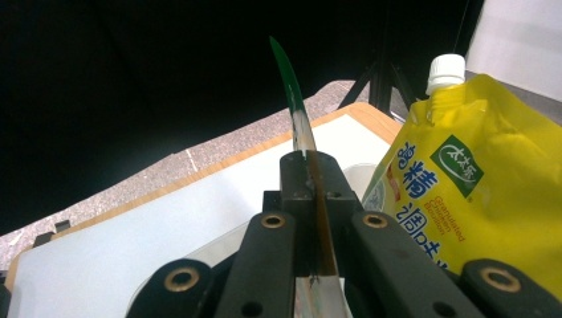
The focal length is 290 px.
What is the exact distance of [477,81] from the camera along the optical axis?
152 millimetres

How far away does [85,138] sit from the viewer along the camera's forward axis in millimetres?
1041

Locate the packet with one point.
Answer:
(300,122)

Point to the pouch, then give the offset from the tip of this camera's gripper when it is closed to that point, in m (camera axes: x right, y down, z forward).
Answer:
(477,192), offset (0.091, 0.011, 0.033)

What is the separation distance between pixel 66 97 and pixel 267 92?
75.1 cm

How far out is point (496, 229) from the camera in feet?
0.438

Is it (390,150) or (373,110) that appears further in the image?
(373,110)

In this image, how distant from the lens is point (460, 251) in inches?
5.89

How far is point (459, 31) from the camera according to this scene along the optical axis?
1025 millimetres

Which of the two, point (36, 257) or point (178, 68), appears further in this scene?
point (178, 68)

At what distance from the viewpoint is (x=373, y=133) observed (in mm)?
446

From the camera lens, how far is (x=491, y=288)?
0.052 metres

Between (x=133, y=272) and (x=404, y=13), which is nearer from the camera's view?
(x=133, y=272)

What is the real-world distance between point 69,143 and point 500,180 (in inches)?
48.77

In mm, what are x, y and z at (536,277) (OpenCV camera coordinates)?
(101, 47, 113)

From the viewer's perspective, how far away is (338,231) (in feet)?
0.260

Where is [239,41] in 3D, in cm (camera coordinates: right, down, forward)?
(-16.0, -45.4, 111.6)

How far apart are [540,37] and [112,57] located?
173.3 cm

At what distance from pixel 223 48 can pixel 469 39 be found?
50.91 inches
